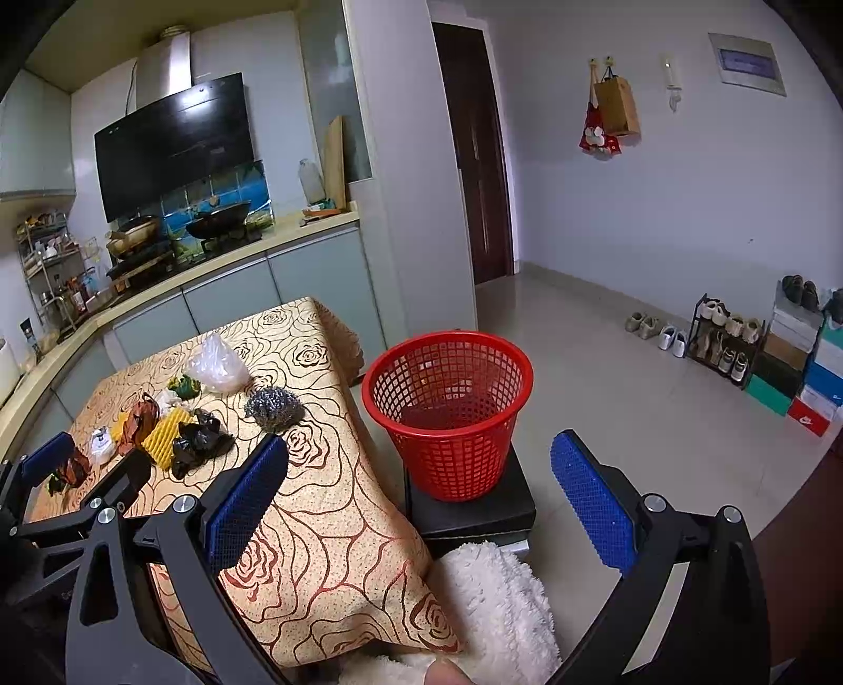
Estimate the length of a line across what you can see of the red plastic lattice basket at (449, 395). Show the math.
Real span: about 18.9 cm
Edges: (364, 381), (511, 433)
Span in pixels = sqrt((511 - 364)^2 + (433 - 381)^2) = 156 px
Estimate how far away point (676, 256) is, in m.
1.313
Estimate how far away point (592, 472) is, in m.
0.079
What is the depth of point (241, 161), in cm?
123.8
